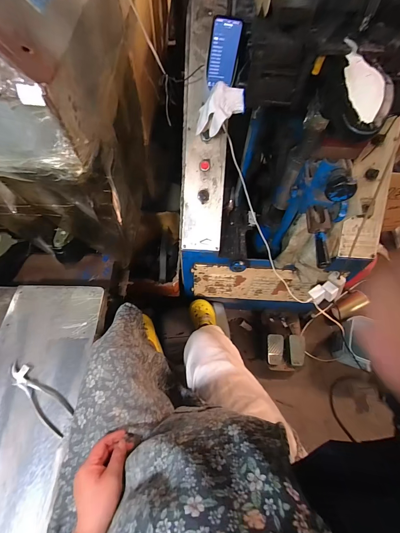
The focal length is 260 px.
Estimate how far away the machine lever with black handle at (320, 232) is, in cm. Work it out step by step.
Edges: (314, 205), (326, 268)
Physical size across the line of sight ≈ 13.7 cm
Size in the image = √((326 - 314)² + (268 - 205)²) = 64 px
Depth = focal length × physical size / size in the image = 260 × 13.7 / 64 = 55.7 cm
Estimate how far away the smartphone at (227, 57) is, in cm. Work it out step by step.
Edges: (221, 16), (210, 90)
Physical size across the line of sight ≈ 18.7 cm
Size in the image = √((221 - 210)² + (90 - 16)²) = 75 px
Depth = focal length × physical size / size in the image = 260 × 18.7 / 75 = 64.8 cm
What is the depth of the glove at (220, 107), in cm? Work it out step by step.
Edges: (236, 88), (205, 139)
Physical size across the line of sight ≈ 14.0 cm
Size in the image = √((236 - 205)² + (139 - 88)²) = 60 px
Depth = focal length × physical size / size in the image = 260 × 14.0 / 60 = 60.7 cm
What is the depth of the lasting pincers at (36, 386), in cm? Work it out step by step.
Edges: (16, 361), (71, 415)
Physical size across the line of sight ≈ 16.3 cm
Size in the image = √((71 - 16)² + (415 - 361)²) = 77 px
Depth = focal length × physical size / size in the image = 260 × 16.3 / 77 = 55.0 cm
